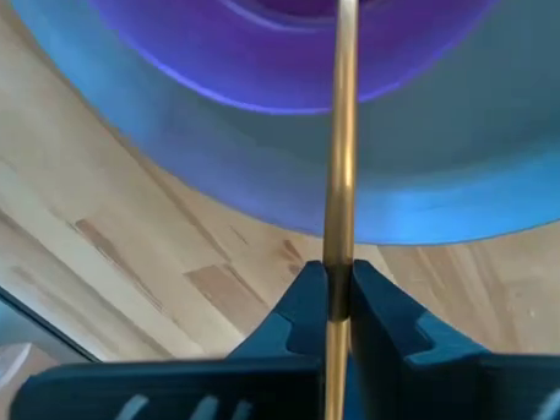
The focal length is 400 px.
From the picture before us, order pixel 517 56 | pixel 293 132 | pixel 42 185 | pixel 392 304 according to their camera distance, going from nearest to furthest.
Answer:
pixel 392 304 < pixel 517 56 < pixel 293 132 < pixel 42 185

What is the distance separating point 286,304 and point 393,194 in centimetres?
12.1

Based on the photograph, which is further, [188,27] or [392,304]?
[188,27]

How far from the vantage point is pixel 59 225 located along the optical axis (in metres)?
0.267

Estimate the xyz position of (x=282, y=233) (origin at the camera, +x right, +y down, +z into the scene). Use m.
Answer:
(0.002, 0.013, 0.225)

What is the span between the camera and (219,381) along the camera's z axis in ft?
0.116

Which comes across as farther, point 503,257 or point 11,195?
point 11,195

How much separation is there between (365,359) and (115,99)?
156 millimetres

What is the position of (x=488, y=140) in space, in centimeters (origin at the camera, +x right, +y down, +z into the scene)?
(8.7, -2.9, 16.0)

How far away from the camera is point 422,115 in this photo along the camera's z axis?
6.34 inches

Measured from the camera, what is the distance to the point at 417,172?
0.580ft

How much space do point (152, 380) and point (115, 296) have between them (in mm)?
303

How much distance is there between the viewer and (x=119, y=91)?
0.177 metres

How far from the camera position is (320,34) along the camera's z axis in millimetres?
147

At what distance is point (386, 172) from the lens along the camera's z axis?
0.592 ft

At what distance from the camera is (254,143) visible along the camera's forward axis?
0.187 metres

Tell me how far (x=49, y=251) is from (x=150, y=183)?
123 mm

